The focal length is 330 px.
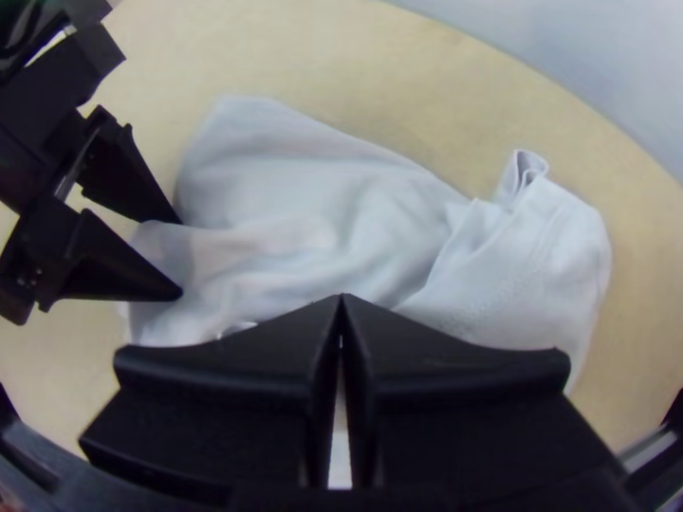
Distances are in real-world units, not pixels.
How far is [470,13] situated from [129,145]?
0.321m

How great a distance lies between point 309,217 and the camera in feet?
0.567

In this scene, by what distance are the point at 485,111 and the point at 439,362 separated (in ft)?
0.703

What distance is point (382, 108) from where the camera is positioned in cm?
21.5

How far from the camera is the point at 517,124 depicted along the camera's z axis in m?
0.197

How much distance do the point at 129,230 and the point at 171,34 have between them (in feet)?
0.819

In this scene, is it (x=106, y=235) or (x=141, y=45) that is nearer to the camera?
(x=106, y=235)

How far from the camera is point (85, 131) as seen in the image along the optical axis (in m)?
0.144

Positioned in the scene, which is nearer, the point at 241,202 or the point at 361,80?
the point at 241,202

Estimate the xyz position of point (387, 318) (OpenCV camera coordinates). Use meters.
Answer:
(0.011, 0.015, 0.077)

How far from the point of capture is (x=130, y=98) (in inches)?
10.45

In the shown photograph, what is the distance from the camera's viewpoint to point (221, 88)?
24.3 cm

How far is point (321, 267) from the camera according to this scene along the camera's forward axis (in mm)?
168

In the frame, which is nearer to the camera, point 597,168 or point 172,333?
point 172,333

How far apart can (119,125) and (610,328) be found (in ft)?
1.151

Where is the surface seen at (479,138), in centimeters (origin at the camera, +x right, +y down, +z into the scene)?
(9.5, -7.9, 19.9)

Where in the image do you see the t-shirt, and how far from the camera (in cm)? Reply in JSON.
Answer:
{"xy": [305, 209], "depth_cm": 17.4}

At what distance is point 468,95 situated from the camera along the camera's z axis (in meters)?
0.208
